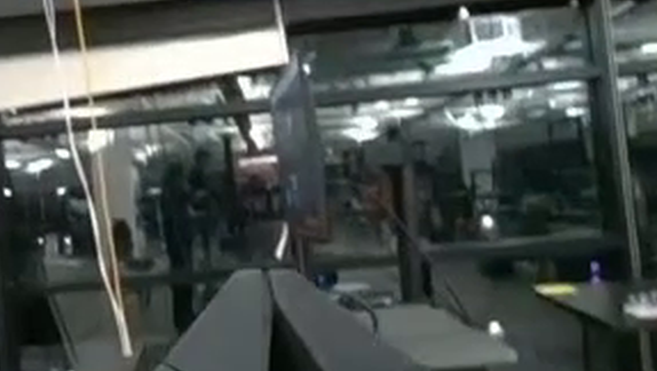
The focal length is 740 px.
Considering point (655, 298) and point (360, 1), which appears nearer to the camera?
point (655, 298)

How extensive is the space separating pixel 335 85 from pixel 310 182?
2.83m

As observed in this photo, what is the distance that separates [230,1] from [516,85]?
1.59 m

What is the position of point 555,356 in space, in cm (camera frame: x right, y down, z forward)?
(111.7, 86.0, 400.3)

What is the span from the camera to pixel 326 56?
410.5 centimetres

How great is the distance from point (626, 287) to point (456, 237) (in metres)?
1.36

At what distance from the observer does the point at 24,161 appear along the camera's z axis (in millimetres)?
3873

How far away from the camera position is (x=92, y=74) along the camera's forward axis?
3855 mm

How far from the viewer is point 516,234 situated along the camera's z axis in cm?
416.2

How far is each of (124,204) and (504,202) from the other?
2.04 meters

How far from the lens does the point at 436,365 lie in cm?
119.9

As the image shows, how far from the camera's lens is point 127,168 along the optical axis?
154.80 inches

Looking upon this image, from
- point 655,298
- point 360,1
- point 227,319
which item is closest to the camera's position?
point 227,319

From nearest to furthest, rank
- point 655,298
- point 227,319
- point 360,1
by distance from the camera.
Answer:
point 227,319 → point 655,298 → point 360,1

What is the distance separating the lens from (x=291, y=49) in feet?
13.29

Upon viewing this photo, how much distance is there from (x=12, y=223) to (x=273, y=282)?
4140mm

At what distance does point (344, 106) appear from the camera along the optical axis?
4.11m

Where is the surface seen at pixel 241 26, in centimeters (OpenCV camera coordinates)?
(-46.6, -84.0, 387.9)

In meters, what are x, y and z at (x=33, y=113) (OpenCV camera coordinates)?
(-1.616, -0.396, 3.861)

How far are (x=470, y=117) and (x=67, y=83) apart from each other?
2.18 metres

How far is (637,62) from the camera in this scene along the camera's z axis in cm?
418.3

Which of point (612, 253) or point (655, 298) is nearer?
point (655, 298)
